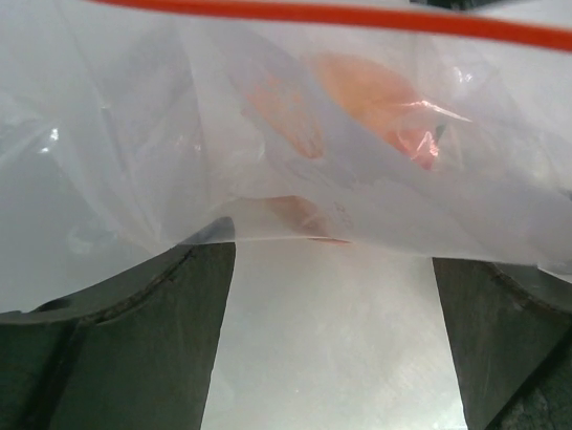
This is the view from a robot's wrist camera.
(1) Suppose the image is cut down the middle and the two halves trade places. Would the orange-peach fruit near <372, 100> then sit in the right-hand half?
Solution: no
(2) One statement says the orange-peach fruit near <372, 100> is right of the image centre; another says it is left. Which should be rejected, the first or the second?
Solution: the second
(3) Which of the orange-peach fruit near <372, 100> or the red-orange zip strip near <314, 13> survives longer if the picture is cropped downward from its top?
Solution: the orange-peach fruit
